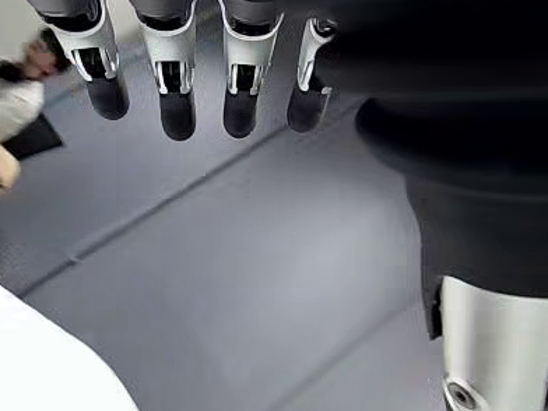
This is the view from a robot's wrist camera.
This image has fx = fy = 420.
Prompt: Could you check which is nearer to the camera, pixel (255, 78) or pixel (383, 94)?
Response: pixel (383, 94)

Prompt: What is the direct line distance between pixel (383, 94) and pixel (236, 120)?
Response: 15cm

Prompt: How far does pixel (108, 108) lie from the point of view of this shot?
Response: 18cm

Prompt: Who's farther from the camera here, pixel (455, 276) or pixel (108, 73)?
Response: pixel (108, 73)

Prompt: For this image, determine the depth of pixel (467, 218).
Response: 7cm

